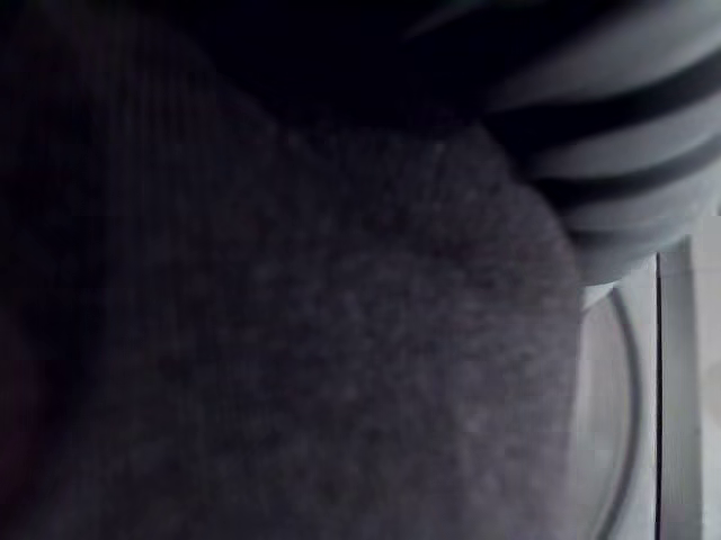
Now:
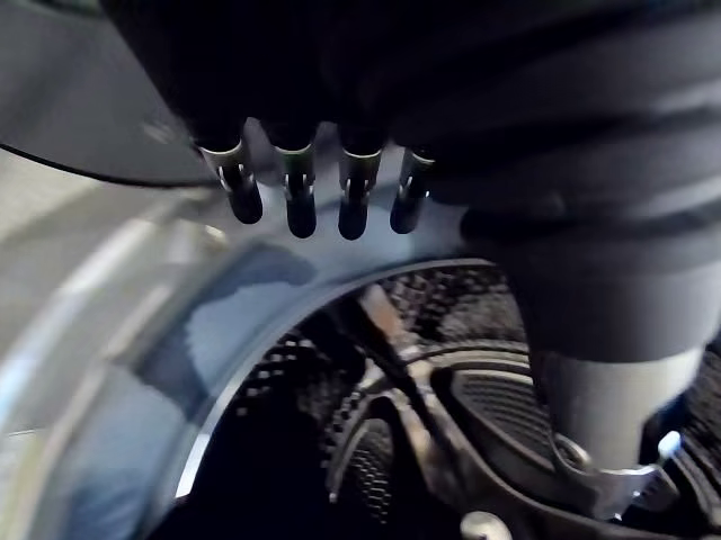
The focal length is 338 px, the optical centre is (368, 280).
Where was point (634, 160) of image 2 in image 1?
moved
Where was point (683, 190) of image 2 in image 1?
moved
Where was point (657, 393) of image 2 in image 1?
moved
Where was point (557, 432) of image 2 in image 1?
on the gripper
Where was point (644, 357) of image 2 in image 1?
moved
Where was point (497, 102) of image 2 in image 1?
on the gripper
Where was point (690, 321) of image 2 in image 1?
moved
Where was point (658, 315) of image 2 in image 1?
moved
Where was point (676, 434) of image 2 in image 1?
moved
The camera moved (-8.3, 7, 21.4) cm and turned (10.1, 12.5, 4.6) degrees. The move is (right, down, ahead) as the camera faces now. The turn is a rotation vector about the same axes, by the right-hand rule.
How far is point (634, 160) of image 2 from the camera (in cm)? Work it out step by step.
In image 1: it moved, so can't triangulate
Depth ~ 5.3 cm
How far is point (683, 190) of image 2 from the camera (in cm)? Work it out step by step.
In image 1: it moved, so can't triangulate
Depth ~ 5.3 cm
